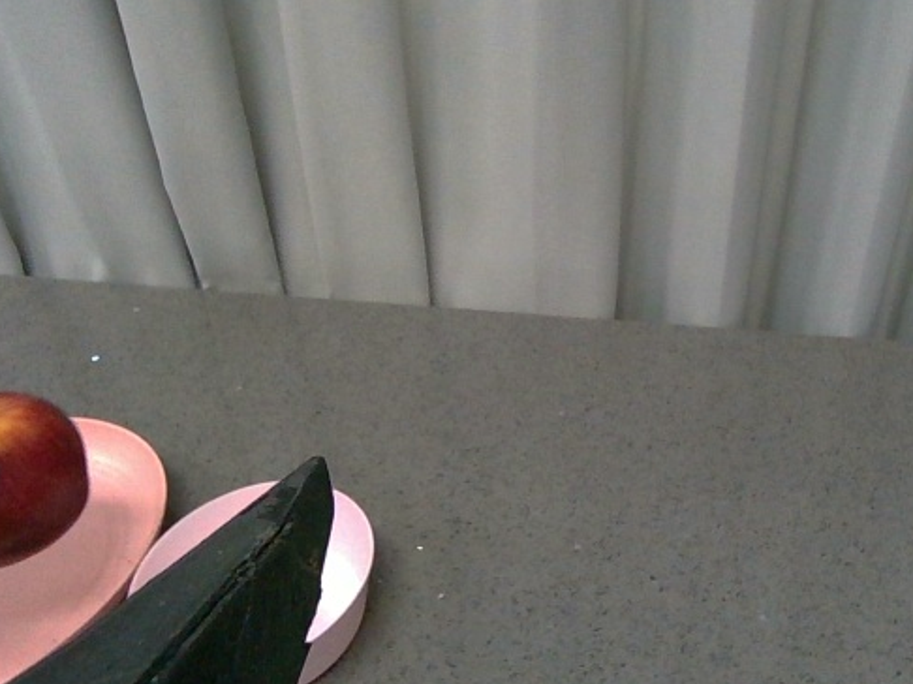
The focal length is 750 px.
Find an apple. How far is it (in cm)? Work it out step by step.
Position in the image: (19, 476)
Opposite edges: (24, 395), (24, 557)
Apparent span = 557 - 395 = 162 px
Real span: about 8.1 cm
Distance from the camera = focal length * real span / apparent span = 750 * 8.1 / 162 = 37.5 cm
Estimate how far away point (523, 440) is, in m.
0.548
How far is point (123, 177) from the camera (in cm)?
66.5
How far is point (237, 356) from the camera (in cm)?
63.9
